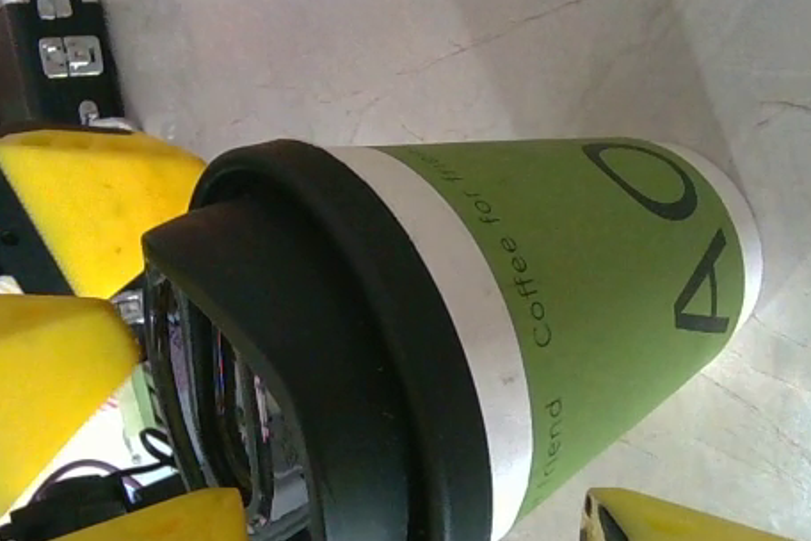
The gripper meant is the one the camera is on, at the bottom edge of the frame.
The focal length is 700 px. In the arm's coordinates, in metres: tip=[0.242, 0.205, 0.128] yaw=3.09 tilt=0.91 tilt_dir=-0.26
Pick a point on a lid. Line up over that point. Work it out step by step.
Lid: at (356, 420)
Spot straight below the gripper: (417, 522)
Error right in the image ~ -0.004 m
Error up in the image ~ 0.016 m
Image right, in the arm's axes = (cos(yaw), sin(yaw)) = (cos(3.09), sin(3.09)) = (-0.999, 0.052)
Image up, in the arm's axes = (-sin(yaw), cos(yaw)) = (-0.052, -0.999)
Move = error right * image right + error up * image up = -0.004 * (-0.999, 0.052) + 0.016 * (-0.052, -0.999) = (0.003, -0.016) m
Target = tip + move = (0.242, 0.205) + (0.003, -0.016) = (0.245, 0.189) m
Distance to move = sqrt(0.003**2 + (-0.016)**2) = 0.016 m
Lined up already (within 0.02 m)? 0.016 < 0.02, so yes
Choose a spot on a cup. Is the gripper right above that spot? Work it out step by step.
Cup: at (587, 296)
Spot straight below the gripper: (417, 522)
Error right in the image ~ -0.003 m
Error up in the image ~ 0.023 m
Image right, in the arm's axes = (cos(yaw), sin(yaw)) = (cos(3.09), sin(3.09)) = (-0.999, 0.052)
Image up, in the arm's axes = (-sin(yaw), cos(yaw)) = (-0.052, -0.999)
Move = error right * image right + error up * image up = -0.003 * (-0.999, 0.052) + 0.023 * (-0.052, -0.999) = (0.002, -0.023) m
Target = tip + move = (0.242, 0.205) + (0.002, -0.023) = (0.244, 0.182) m
Distance to move = sqrt(0.002**2 + (-0.023)**2) = 0.023 m
Lined up (within 0.02 m)? 0.023 >= 0.02, so no
